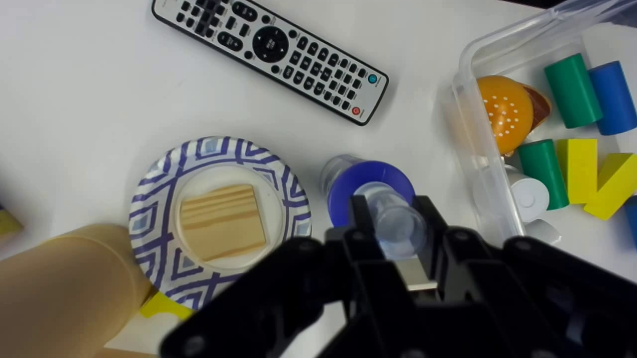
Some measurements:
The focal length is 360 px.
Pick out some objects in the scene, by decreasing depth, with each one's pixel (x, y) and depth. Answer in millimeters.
- clear plastic bin: [603, 31], 354 mm
- yellow block: [617, 179], 353 mm
- yellow block: [578, 158], 347 mm
- green cylinder: [539, 160], 337 mm
- blue cylinder: [612, 91], 334 mm
- green cylinder: [570, 83], 332 mm
- wooden block: [225, 222], 331 mm
- patterned paper plate: [202, 165], 320 mm
- toy hamburger: [513, 109], 319 mm
- wooden block: [10, 226], 318 mm
- yellow block: [159, 303], 312 mm
- remote control: [256, 37], 311 mm
- brown cardboard tube: [67, 295], 225 mm
- blue tape roll: [358, 174], 215 mm

